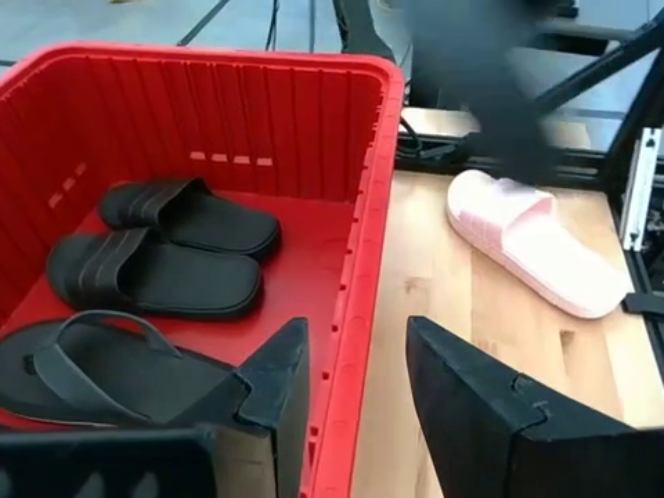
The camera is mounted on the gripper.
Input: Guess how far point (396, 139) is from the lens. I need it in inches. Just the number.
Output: 16
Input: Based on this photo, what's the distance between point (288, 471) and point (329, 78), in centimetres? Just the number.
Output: 49
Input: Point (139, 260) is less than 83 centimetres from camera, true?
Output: Yes
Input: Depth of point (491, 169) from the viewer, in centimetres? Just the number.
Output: 65
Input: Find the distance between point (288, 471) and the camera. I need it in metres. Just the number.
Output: 0.07
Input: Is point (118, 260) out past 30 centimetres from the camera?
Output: Yes
